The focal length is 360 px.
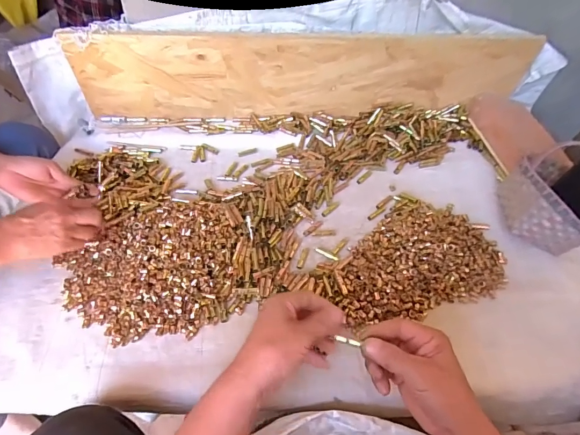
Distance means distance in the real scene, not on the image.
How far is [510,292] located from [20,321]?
2.337 feet

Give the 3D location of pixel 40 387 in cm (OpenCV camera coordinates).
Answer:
(-31.1, 21.1, 43.3)

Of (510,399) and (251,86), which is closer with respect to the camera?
(510,399)

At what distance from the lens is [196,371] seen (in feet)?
1.519

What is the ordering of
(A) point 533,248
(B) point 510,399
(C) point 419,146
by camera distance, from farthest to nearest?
(C) point 419,146, (A) point 533,248, (B) point 510,399

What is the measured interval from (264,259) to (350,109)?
40.9 cm

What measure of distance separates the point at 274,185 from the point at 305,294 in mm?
295

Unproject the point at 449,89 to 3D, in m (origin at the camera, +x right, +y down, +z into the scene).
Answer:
(0.332, -0.269, 0.774)

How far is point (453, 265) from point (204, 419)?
410mm

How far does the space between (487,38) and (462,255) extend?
42.5 centimetres

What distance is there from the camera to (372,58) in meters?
0.702

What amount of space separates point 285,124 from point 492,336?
54.0cm

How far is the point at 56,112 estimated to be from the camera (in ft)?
2.474

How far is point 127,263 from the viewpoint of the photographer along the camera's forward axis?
1.769 ft

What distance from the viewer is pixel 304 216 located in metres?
0.641

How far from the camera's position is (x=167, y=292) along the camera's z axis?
50.4 centimetres

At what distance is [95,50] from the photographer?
65.3 cm

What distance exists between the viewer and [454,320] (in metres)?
0.527

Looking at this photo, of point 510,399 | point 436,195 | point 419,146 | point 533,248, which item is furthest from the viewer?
point 419,146

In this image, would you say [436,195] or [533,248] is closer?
[533,248]

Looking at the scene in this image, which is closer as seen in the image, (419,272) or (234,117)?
(419,272)

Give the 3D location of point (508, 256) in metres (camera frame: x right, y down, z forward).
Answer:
(0.343, 0.061, 0.586)

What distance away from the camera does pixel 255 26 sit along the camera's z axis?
26.60 inches
